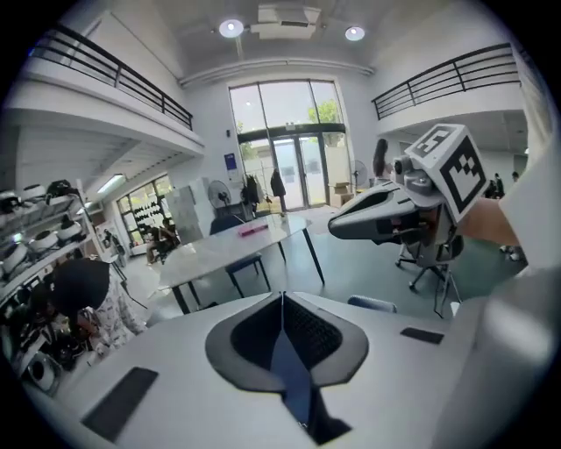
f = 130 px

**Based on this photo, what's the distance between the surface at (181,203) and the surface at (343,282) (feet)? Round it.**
16ft

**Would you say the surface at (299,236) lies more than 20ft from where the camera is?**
no

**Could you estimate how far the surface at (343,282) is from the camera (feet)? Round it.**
5ft

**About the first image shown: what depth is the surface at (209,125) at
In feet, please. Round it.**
11ft

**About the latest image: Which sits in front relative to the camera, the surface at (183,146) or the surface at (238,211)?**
the surface at (183,146)

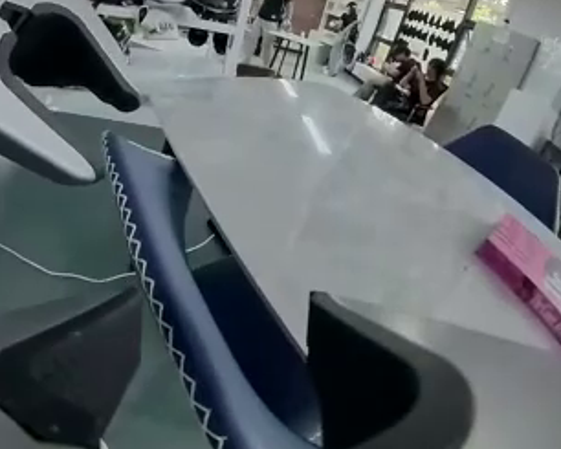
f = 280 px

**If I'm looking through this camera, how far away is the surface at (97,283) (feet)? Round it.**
3ft

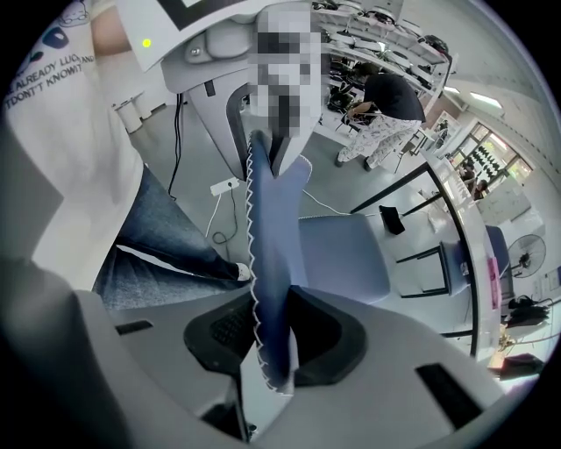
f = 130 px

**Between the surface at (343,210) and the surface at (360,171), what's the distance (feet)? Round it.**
2ft

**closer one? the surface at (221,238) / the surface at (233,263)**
the surface at (233,263)

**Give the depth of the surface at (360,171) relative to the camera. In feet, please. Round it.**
5ft

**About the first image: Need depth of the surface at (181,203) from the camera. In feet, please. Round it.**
12ft

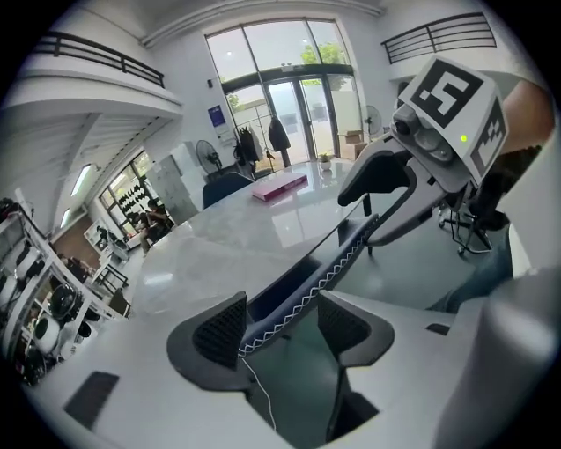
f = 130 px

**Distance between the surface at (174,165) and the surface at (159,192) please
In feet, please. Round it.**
3ft

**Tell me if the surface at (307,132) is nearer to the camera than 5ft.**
no

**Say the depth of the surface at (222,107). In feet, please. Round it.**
9ft

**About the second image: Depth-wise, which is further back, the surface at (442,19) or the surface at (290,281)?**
the surface at (442,19)

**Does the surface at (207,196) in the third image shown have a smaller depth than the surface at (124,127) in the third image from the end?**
yes

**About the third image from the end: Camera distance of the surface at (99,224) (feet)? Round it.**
4ft

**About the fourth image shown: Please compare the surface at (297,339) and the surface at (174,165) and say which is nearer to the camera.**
the surface at (297,339)

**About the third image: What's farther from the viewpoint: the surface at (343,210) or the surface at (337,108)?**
the surface at (337,108)

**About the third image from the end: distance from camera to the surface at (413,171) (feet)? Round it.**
2ft

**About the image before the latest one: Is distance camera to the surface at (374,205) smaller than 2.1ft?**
no

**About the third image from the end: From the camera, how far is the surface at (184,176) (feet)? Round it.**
1ft

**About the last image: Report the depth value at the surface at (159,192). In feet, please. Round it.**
10ft

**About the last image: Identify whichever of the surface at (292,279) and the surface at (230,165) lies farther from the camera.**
the surface at (230,165)

